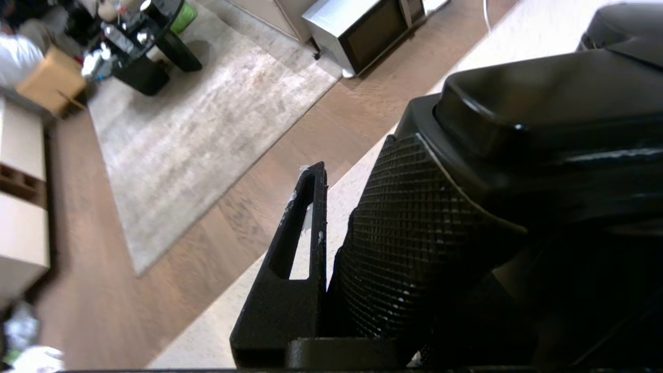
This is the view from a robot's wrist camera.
The depth of the spot at pixel [63, 271] is 7.1 feet.
Seen from the camera, of the spot at pixel [178, 319] and the spot at pixel [193, 208] the further one is the spot at pixel [193, 208].
The z-distance from the camera to the spot at pixel [44, 169] is 9.2 feet.
The depth of the spot at pixel [91, 126] is 9.9 feet.
The camera sees the spot at pixel [177, 136] at a depth of 7.6 feet.
